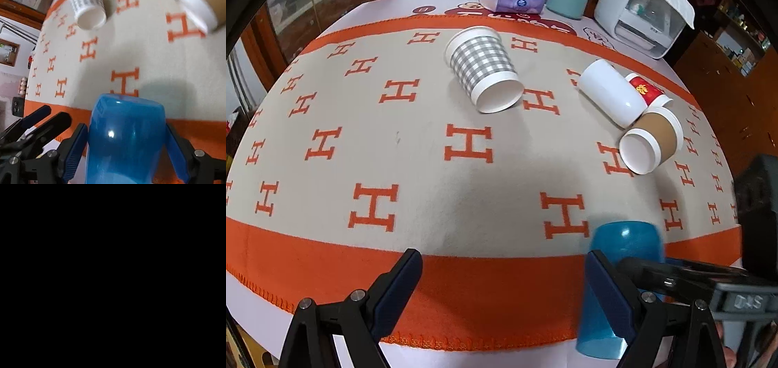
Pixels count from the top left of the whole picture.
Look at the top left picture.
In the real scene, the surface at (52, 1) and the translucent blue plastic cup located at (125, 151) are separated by 170.0 cm, point to point.
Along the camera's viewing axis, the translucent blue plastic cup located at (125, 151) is 9.0 cm out.
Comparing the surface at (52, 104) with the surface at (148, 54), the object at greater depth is the surface at (52, 104).
